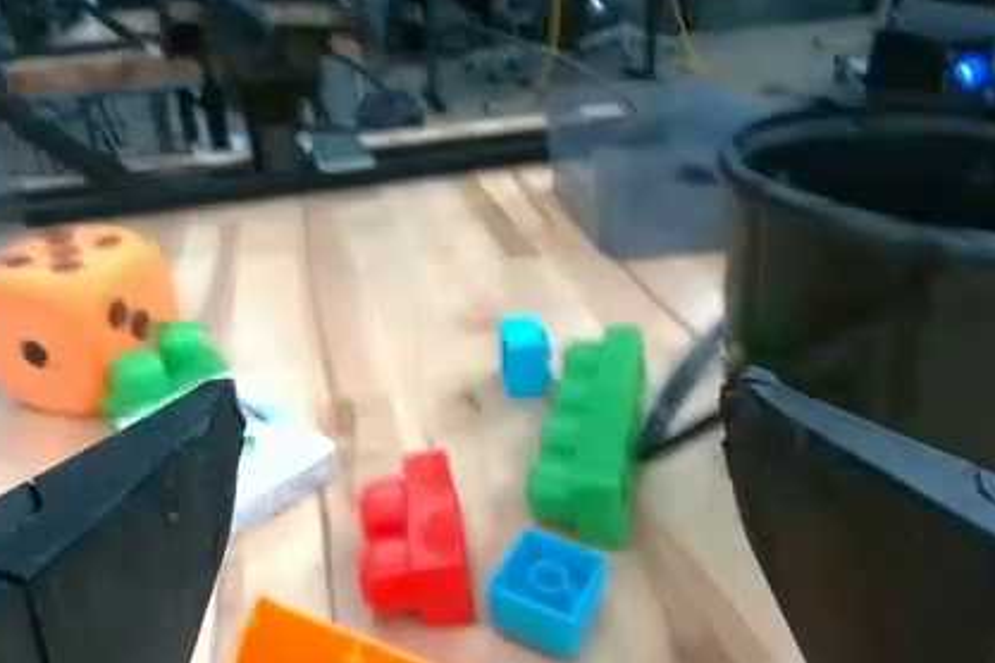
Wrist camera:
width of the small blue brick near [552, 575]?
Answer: ~3.6 cm
